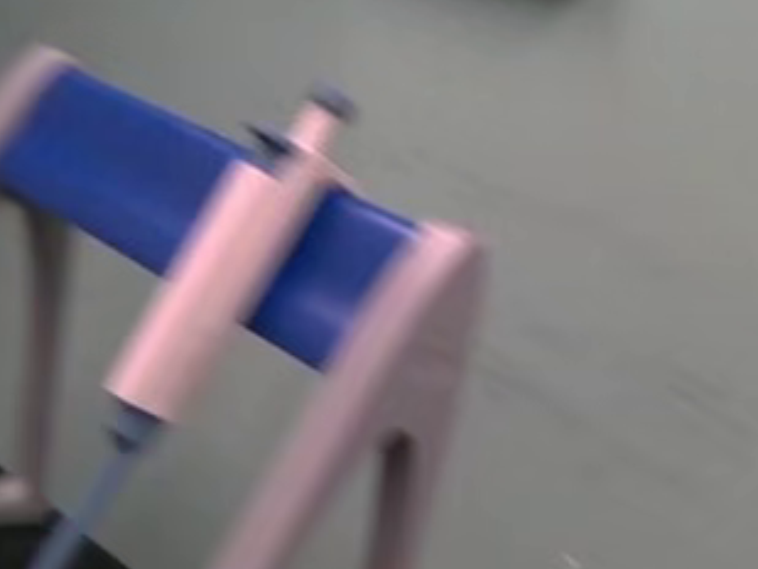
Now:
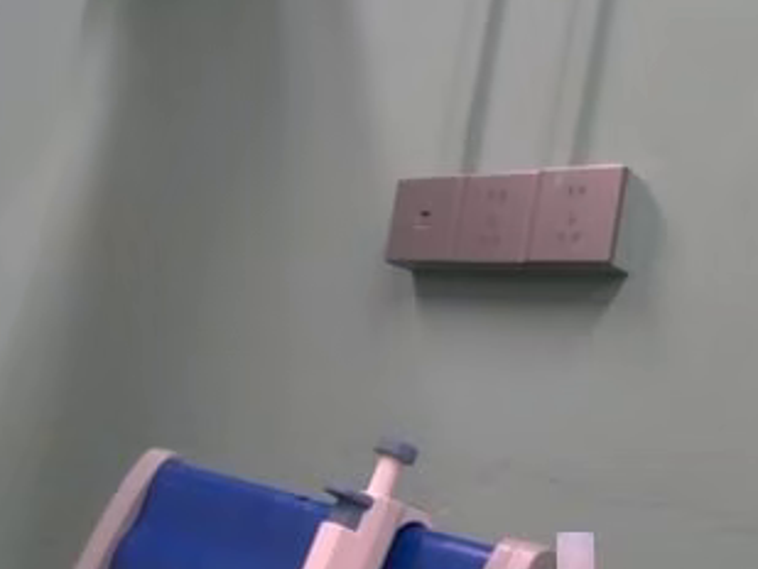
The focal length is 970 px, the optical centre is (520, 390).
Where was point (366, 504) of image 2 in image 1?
[295, 154]
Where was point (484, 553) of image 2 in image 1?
[410, 231]
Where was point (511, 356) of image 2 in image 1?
[451, 38]
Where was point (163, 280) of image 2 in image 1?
out of view
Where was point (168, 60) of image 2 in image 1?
out of view
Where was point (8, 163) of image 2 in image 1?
out of view
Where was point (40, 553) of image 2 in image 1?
out of view
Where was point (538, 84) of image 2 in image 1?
out of view
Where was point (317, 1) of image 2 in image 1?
out of view
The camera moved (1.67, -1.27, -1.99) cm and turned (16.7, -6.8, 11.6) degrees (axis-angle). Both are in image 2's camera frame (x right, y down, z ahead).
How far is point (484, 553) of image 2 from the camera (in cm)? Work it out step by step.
In image 1: (410, 231)
Lens distortion: small
Corrected for the turn = (410, 231) rotated by (-16.7, 6.8, -11.6) degrees = (525, 528)
Disparity in x = 525 - 484 = 41 px
Pixels from centre = 525 - 520 = 5 px
Depth = (focal length * move right - pixels from centre * move ahead) / disparity = (970 * 1.67 - 5 * (-1.99)) / 41 = (1619.9 - (-9.95)) / 41 = 1629.85 / 41 = 39.8 cm
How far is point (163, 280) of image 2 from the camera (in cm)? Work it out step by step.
In image 1: out of view, so can't triangulate
Depth ~ 122.4 cm
